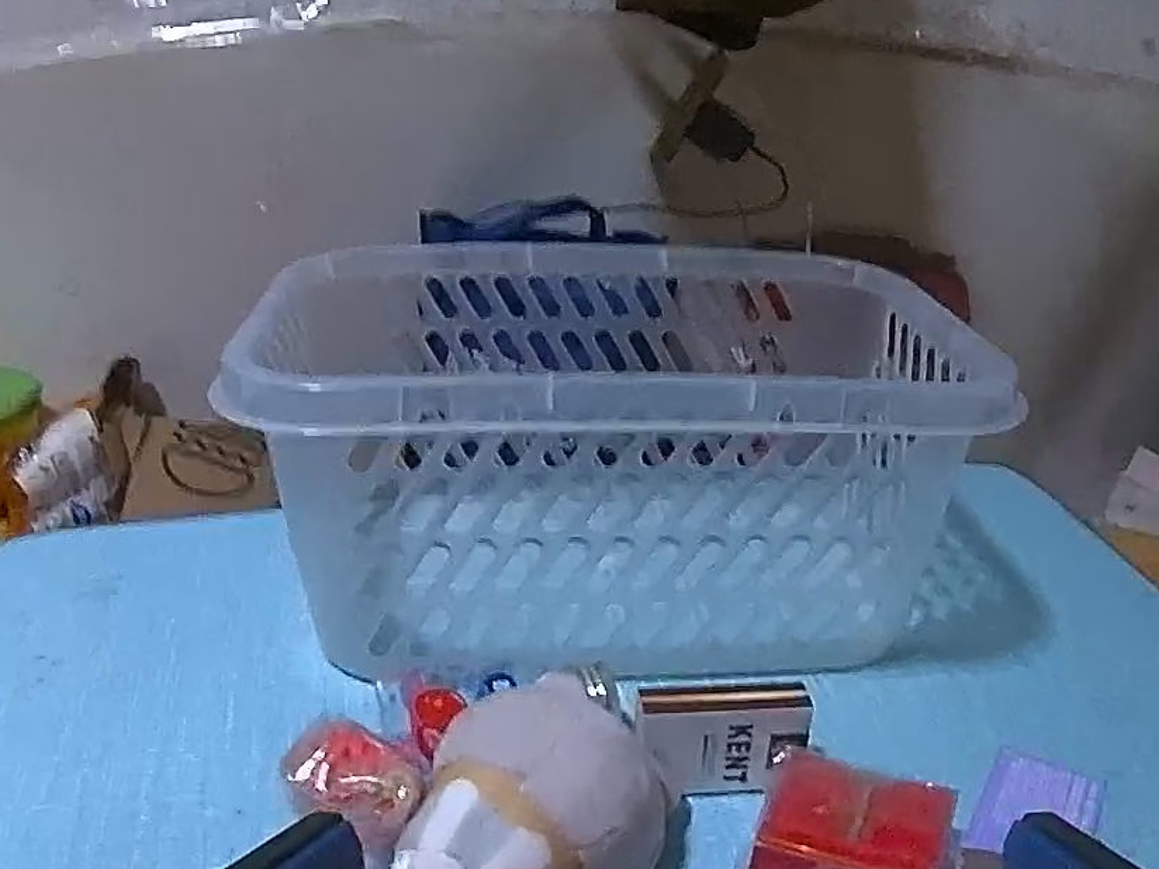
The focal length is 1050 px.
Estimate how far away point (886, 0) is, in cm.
101.5
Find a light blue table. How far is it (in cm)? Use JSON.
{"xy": [117, 686], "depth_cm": 36.4}
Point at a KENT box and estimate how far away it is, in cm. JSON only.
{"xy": [722, 736], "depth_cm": 33.3}
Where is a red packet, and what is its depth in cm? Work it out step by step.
Location: (855, 827)
Opposite edges: (761, 821), (946, 867)
Span in pixels = √((946 - 761)² + (867 - 821)²) = 191 px
Physical span ≈ 5.7 cm
Depth = focal length × physical span / span in pixels = 1050 × 5.7 / 191 = 31.3 cm
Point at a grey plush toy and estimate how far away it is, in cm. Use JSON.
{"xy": [539, 812], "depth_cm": 26.9}
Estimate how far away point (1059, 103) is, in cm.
111.2
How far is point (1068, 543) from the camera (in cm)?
52.8
